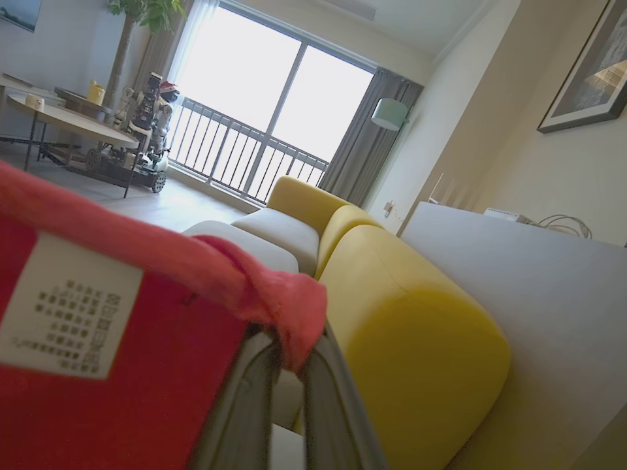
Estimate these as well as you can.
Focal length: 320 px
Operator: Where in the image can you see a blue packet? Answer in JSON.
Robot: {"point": null}
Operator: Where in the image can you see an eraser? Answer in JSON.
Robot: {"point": null}
Operator: Please report the distance between the lens and point [225, 110]. Use m. Answer in JSON.
Robot: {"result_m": 3.32}
